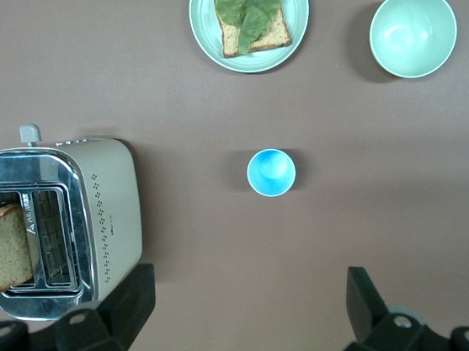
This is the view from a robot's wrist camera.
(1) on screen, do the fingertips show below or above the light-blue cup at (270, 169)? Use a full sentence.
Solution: The fingertips appear below the light-blue cup at (270, 169) in the photo.
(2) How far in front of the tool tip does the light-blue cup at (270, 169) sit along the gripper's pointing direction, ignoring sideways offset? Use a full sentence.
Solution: Only counting the approach direction, the light-blue cup at (270, 169) is forward of the fingertip plane by 0.433 m.
